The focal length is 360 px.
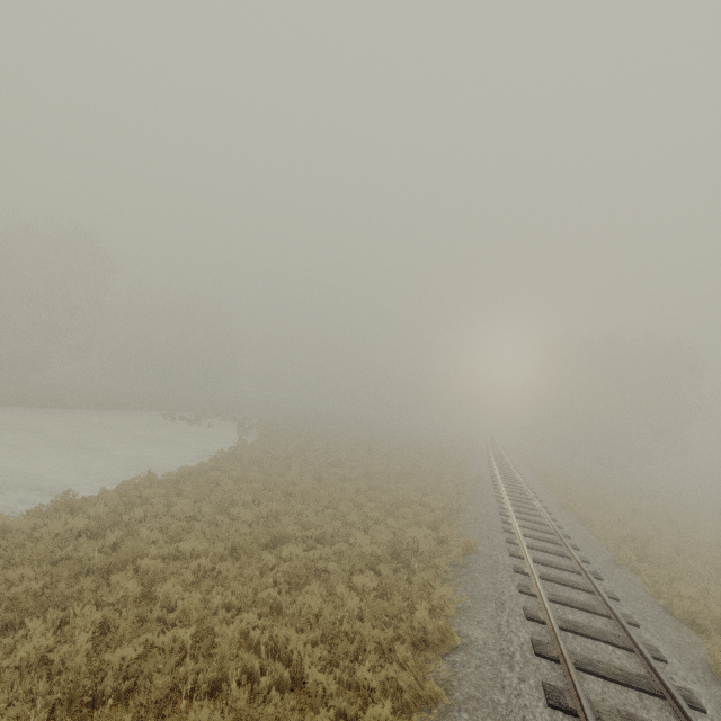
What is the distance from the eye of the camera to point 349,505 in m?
14.4

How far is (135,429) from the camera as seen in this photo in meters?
27.9

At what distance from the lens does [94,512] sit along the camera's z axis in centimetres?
1008

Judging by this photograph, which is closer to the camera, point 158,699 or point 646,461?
point 158,699

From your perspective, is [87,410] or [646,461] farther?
[646,461]

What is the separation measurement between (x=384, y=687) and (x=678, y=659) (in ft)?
20.3

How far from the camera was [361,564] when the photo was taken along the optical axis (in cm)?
969

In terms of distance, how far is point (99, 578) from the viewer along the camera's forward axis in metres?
7.79

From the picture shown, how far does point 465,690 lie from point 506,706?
0.59 m

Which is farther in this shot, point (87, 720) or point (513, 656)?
point (513, 656)

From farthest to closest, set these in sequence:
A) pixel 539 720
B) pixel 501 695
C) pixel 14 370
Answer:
pixel 14 370
pixel 501 695
pixel 539 720

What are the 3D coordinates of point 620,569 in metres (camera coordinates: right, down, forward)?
(8.68, 6.98, 12.05)

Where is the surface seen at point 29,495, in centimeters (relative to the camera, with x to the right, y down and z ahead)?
(-1121, 456, 1222)

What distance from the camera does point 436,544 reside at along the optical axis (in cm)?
1191

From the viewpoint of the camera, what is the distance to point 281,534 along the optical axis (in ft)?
35.4

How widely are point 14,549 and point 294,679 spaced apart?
6.80m

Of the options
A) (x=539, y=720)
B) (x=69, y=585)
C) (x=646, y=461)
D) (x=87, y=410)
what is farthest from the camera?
(x=646, y=461)
